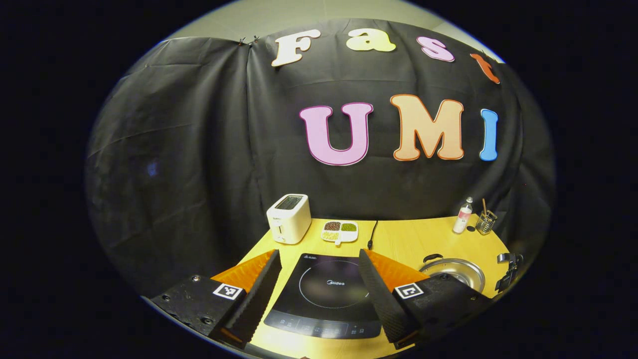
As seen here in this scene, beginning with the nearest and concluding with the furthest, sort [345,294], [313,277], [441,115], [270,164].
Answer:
[345,294] < [313,277] < [441,115] < [270,164]

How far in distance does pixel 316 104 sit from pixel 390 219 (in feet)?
2.231

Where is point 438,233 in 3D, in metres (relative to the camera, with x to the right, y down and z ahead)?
(0.539, 0.248, 0.544)

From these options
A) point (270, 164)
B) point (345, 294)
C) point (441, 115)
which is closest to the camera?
point (345, 294)

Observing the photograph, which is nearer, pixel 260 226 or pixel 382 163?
pixel 382 163

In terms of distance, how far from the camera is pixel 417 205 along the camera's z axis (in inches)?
25.40

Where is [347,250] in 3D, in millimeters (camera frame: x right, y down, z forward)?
(106, 284, 560)

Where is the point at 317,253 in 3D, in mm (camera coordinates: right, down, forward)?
(-11, 294, 552)

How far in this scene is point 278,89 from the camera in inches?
23.93

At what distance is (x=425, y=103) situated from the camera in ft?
1.536

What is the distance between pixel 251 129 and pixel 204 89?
0.373m

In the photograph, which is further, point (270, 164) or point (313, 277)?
point (270, 164)

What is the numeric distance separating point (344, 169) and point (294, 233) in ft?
1.197

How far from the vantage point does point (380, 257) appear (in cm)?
12.0

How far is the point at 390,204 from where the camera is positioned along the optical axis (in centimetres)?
67.4

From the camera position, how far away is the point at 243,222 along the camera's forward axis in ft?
2.471

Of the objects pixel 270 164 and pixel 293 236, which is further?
pixel 270 164

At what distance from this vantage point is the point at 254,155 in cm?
75.1

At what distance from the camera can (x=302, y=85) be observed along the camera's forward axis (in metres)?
0.574

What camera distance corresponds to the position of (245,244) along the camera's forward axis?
0.761m

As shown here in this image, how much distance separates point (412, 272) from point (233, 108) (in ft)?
2.953

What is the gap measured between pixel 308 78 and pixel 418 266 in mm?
952

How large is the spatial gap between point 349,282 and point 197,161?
29.07 inches
